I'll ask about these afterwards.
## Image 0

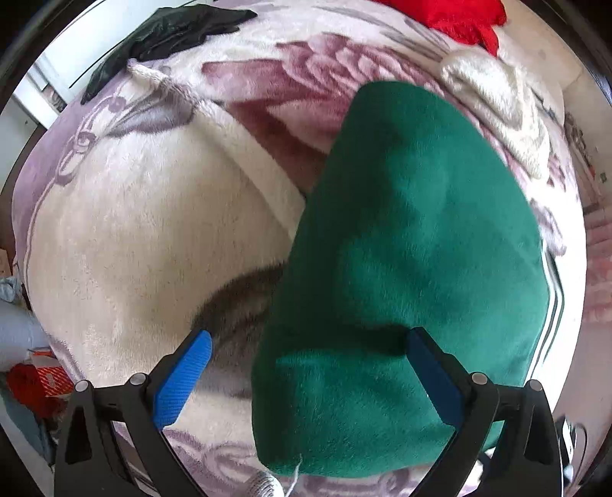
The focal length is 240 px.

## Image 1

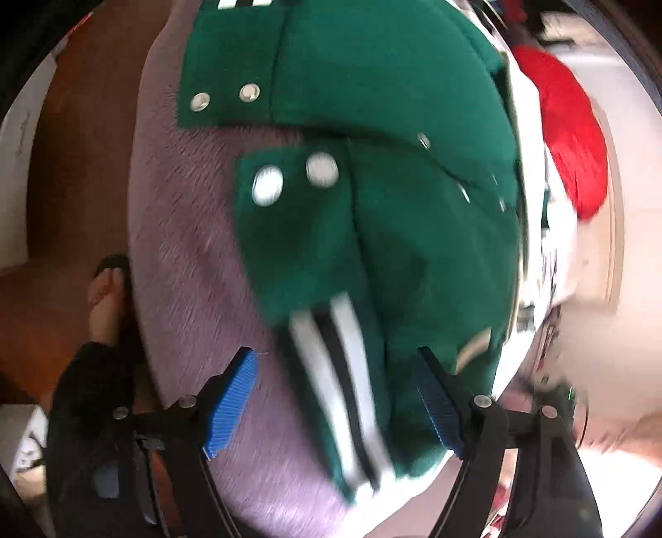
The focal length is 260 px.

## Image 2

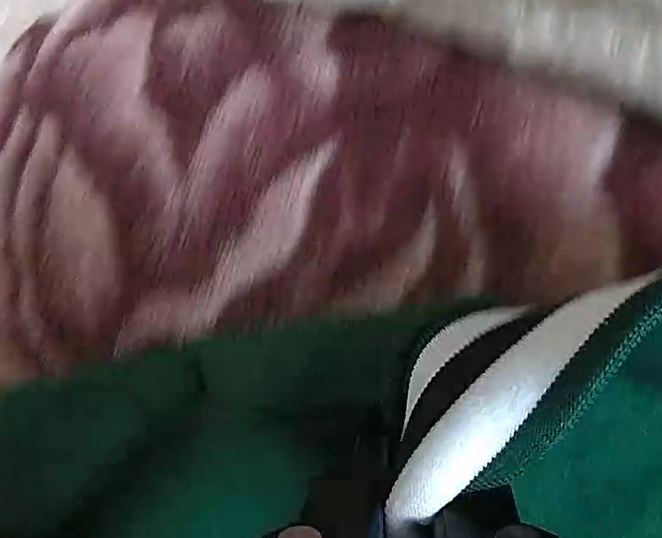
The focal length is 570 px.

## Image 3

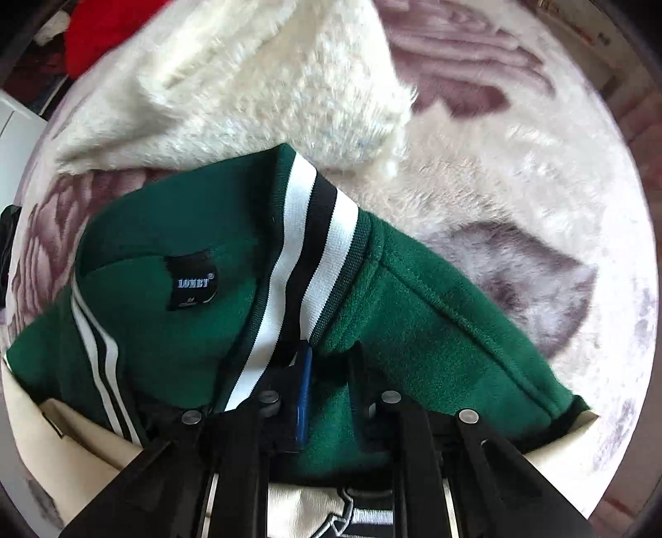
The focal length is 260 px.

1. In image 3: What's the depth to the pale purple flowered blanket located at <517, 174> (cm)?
About 13.7 cm
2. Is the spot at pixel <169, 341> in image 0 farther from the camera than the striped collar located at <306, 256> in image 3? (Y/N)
Y
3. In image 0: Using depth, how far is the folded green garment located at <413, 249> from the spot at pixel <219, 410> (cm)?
About 21.0 cm
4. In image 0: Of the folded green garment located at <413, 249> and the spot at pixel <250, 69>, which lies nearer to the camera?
The folded green garment located at <413, 249>
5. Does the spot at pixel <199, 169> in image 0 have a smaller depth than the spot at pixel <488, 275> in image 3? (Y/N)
N
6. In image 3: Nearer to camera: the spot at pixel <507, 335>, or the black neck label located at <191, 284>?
The spot at pixel <507, 335>
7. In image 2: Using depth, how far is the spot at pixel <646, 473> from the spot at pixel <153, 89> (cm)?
About 20.5 cm
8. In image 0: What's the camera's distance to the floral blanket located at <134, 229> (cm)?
About 19.1 cm
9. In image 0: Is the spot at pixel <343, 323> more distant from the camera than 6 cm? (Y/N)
Y
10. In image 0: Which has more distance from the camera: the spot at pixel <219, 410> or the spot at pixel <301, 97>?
The spot at pixel <301, 97>
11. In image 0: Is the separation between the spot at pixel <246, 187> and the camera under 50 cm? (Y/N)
Y
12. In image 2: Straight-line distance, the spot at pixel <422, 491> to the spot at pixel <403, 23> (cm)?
About 13.2 cm
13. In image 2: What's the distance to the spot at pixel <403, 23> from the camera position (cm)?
About 15.9 cm
